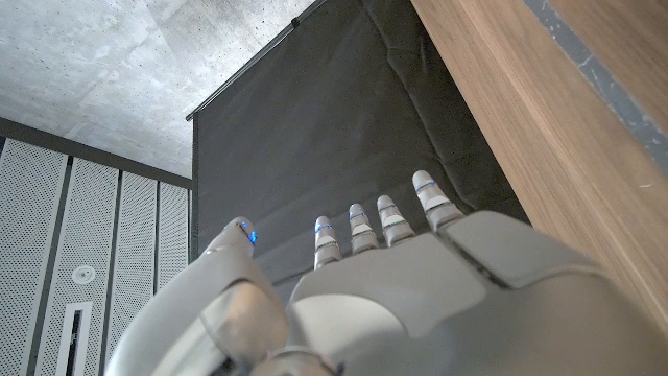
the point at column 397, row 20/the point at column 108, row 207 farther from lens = The point at column 108, row 207.
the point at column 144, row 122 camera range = 112 cm.
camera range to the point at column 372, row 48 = 63 cm.
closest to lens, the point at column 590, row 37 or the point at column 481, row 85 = The point at column 590, row 37.
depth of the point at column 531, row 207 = 35 cm.
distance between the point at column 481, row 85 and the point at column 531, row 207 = 19 cm.
